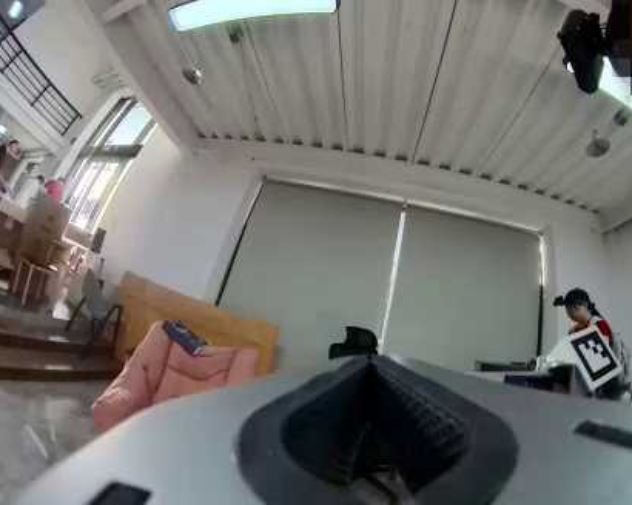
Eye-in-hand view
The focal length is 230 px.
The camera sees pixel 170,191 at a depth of 2.74 m.
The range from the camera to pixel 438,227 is 2.20 m.
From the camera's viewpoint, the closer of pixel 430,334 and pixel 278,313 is pixel 430,334.
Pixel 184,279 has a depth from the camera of 2.29 m.
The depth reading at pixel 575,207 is 1.69 m.
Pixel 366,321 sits 2.05 m from the camera.
